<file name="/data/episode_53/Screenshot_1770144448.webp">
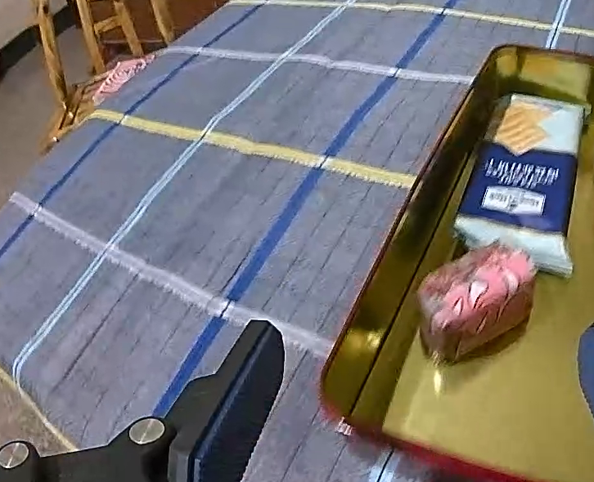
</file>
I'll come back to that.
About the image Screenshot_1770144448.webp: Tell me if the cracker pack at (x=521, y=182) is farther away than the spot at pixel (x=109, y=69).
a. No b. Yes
a

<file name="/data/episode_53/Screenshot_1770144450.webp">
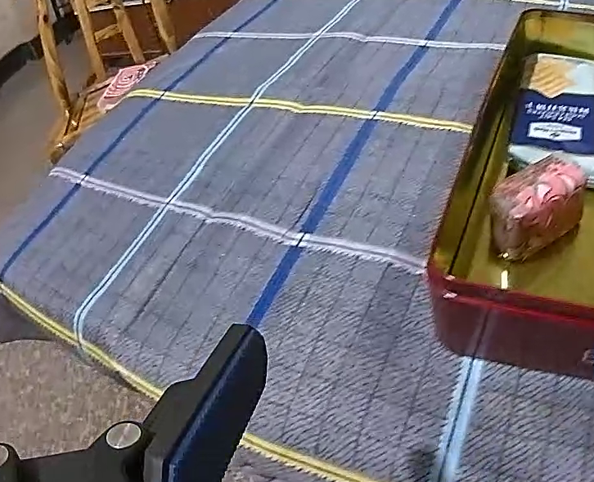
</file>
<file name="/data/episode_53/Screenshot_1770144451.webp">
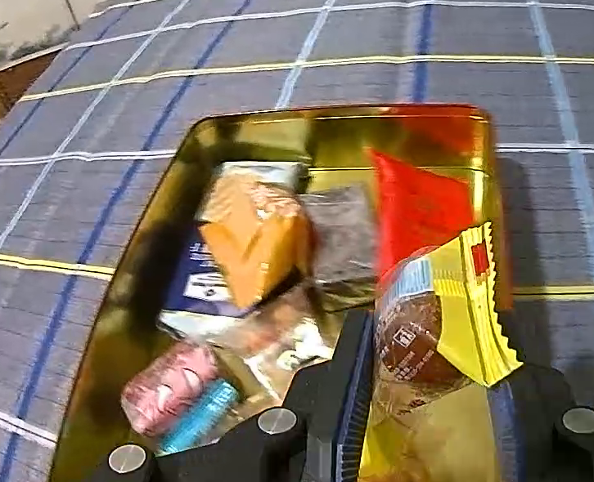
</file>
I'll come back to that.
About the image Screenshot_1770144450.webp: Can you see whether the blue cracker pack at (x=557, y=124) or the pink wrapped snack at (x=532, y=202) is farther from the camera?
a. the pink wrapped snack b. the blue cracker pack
b

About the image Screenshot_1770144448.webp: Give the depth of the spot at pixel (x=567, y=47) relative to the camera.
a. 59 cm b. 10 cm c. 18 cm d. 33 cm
d

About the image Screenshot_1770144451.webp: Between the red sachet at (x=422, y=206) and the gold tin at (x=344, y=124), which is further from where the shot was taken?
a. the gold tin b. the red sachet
a

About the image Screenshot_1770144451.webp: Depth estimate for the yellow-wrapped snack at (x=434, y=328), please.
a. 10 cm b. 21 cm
a

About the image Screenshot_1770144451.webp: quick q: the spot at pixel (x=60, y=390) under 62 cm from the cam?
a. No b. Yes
b

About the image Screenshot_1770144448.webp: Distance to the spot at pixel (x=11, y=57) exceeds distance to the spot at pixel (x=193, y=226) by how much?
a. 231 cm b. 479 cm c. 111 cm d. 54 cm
a

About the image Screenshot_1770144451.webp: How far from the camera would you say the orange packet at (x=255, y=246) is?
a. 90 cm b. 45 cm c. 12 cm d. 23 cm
d

